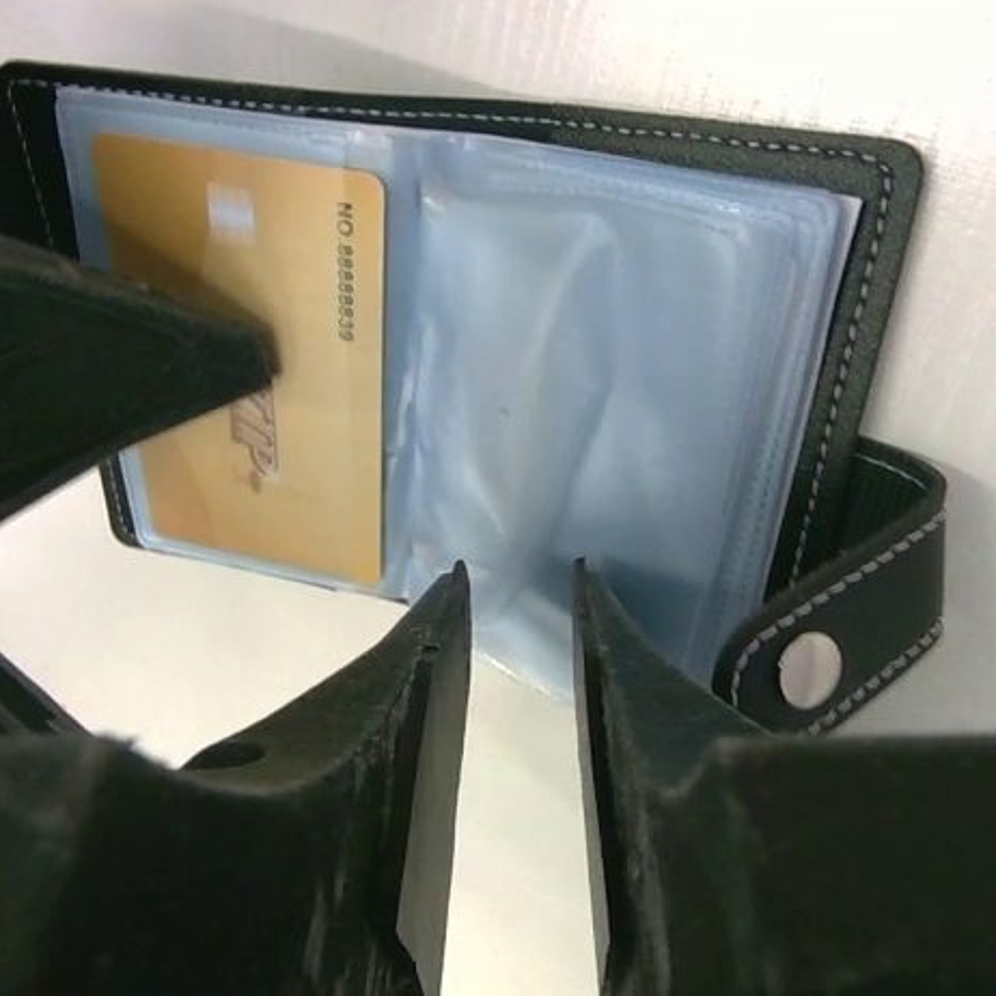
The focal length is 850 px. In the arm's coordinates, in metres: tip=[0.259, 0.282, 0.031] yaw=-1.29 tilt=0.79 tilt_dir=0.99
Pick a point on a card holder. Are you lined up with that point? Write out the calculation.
Card holder: at (874, 171)
Spot straight below the gripper: (541, 582)
Offset right in the picture ≈ 0.051 m
Offset up in the picture ≈ 0.069 m
Picture right, in the arm's axes = (cos(yaw), sin(yaw)) = (cos(-1.29), sin(-1.29)) = (0.277, -0.961)
Picture up, in the arm's axes = (-sin(yaw), cos(yaw)) = (0.961, 0.277)
Move = offset right · picture right + offset up · picture up = 0.051 · (0.277, -0.961) + 0.069 · (0.961, 0.277) = (0.080, -0.030) m
Target = tip + move = (0.259, 0.282) + (0.080, -0.030) = (0.339, 0.252) m
Length of the move = √(0.080² + (-0.030)²) = 0.085 m
Lined up (within 0.02 m)? 0.085 ≥ 0.02, so no
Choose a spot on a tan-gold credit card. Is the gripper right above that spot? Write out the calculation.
Tan-gold credit card: at (270, 240)
Spot straight below the gripper: (541, 582)
Offset right in the picture ≈ -0.047 m
Offset up in the picture ≈ 0.059 m
Picture right, in the arm's axes = (cos(yaw), sin(yaw)) = (cos(-1.29), sin(-1.29)) = (0.277, -0.961)
Picture up, in the arm's axes = (-sin(yaw), cos(yaw)) = (0.961, 0.277)
Move = offset right · picture right + offset up · picture up = -0.047 · (0.277, -0.961) + 0.059 · (0.961, 0.277) = (0.044, 0.062) m
Target = tip + move = (0.259, 0.282) + (0.044, 0.062) = (0.303, 0.344) m
Length of the move = √(0.044² + 0.062²) = 0.076 m
Lined up (within 0.02 m)? 0.076 ≥ 0.02, so no
